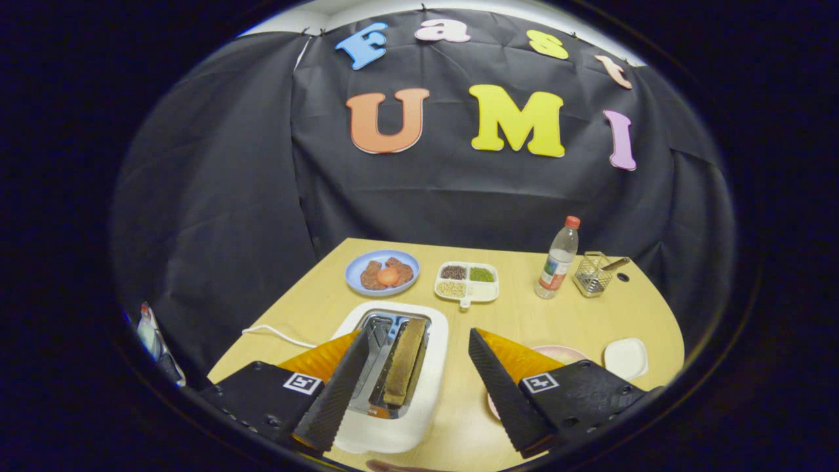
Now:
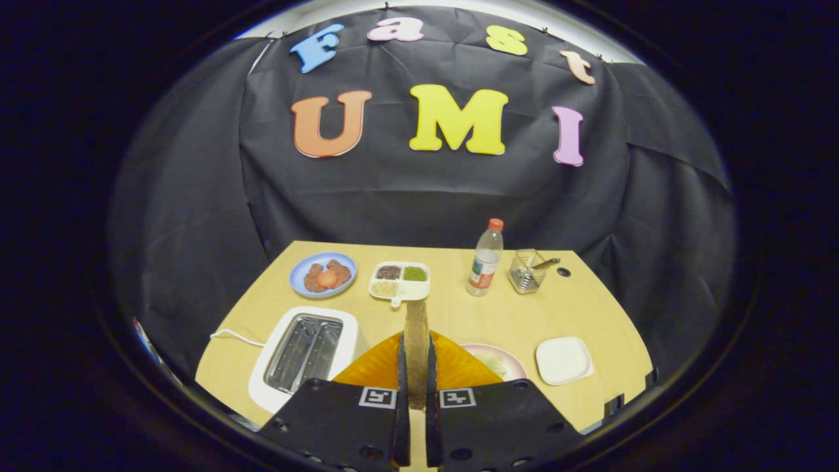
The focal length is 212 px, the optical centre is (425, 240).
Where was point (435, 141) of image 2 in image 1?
[497, 142]
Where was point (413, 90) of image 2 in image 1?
[472, 90]
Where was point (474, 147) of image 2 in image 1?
[535, 149]
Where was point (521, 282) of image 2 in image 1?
[587, 285]
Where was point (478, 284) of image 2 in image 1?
[549, 285]
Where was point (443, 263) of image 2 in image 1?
[509, 265]
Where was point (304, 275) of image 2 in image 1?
[361, 271]
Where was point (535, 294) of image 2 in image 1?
[600, 298]
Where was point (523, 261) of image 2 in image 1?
[592, 263]
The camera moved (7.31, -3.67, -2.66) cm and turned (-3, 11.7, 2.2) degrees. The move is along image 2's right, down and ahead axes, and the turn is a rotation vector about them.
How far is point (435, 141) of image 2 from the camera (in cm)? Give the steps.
Same point in image 1: (497, 142)
Lens distortion: too large to triangulate
Depth ~ 69.1 cm
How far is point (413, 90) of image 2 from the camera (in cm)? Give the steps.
Same point in image 1: (472, 90)
Lens distortion: too large to triangulate
Depth ~ 57.6 cm
